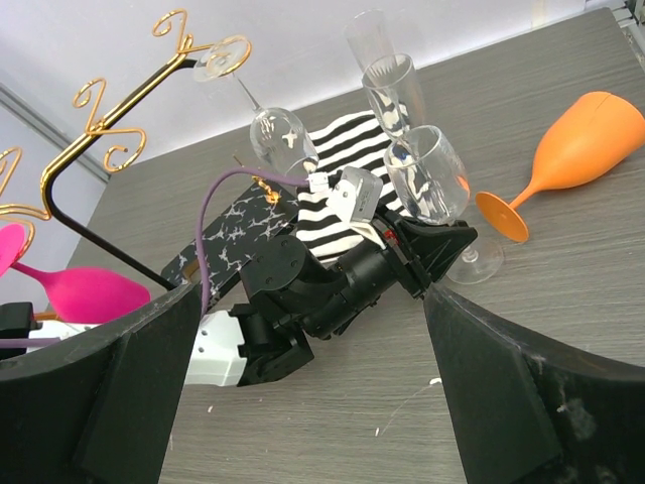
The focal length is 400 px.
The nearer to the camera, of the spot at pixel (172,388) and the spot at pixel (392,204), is the spot at pixel (172,388).
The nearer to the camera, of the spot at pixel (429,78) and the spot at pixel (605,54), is the spot at pixel (605,54).
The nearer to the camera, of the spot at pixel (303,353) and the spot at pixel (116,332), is the spot at pixel (116,332).
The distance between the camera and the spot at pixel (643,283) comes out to 38.8 centimeters.
